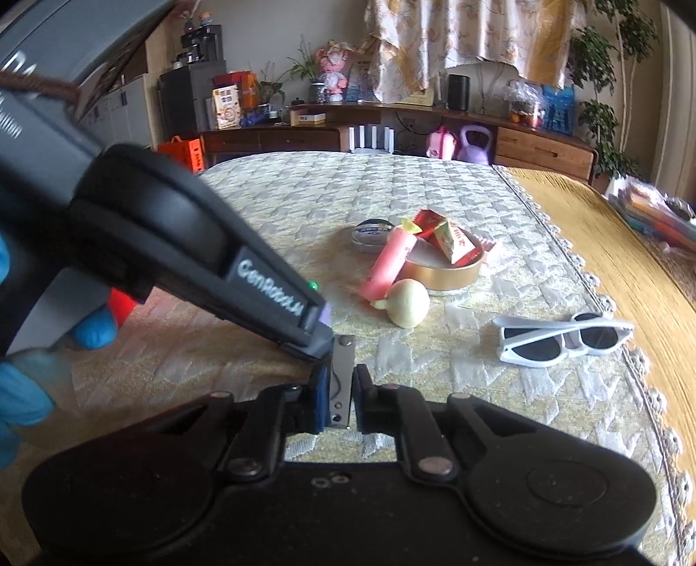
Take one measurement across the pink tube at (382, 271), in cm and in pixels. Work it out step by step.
Actual size ≈ 5.1 cm
Endpoints: (367, 300), (406, 231)
Apparent size = √((406 - 367)² + (300 - 231)²) = 79 px
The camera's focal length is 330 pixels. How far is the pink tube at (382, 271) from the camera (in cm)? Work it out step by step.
Depth = focal length · actual size / apparent size = 330 · 5.1 / 79 = 21.3 cm
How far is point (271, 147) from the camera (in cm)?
184.0
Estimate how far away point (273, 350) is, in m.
0.185
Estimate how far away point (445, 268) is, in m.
0.212
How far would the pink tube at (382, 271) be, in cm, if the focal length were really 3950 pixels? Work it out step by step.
Depth = focal length · actual size / apparent size = 3950 · 5.1 / 79 = 255.0 cm
